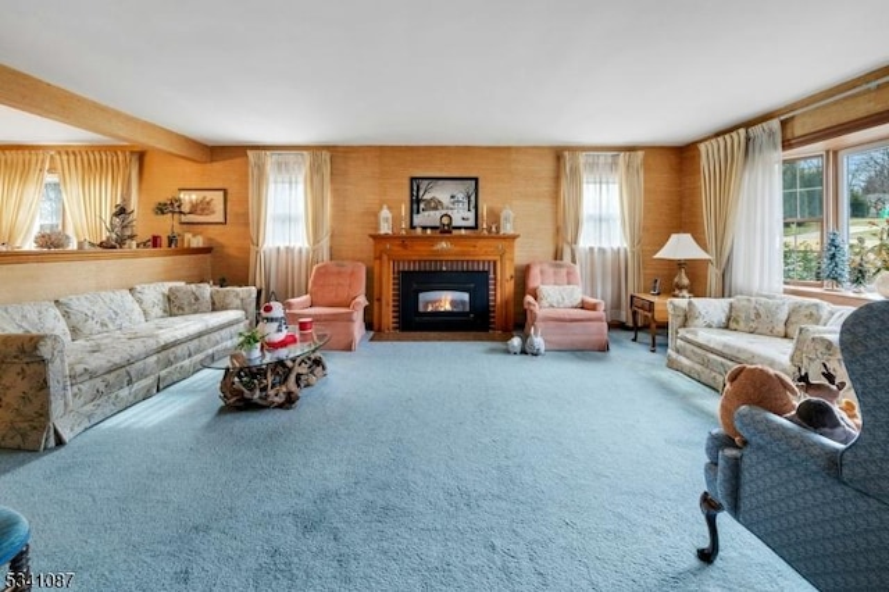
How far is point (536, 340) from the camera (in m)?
5.137
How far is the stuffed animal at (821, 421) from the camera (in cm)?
144.8
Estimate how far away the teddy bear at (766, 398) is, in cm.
163.5
